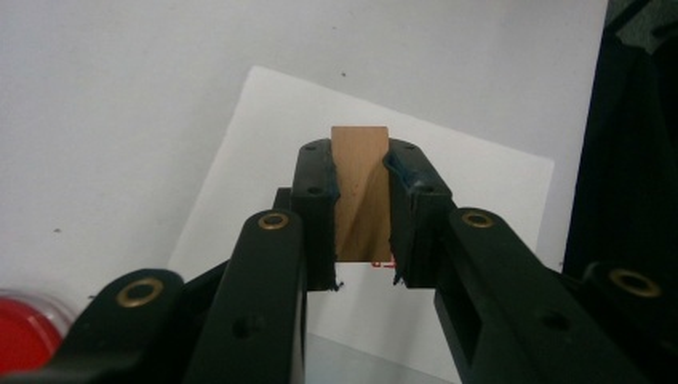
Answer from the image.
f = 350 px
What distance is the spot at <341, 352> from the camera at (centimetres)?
13.9 centimetres
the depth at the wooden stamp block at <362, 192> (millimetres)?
102 millimetres
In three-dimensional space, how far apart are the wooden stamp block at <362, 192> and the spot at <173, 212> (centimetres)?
9.4 centimetres
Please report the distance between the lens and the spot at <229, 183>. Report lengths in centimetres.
15.4 centimetres
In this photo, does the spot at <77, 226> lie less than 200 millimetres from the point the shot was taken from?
yes
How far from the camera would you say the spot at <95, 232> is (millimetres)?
149 millimetres
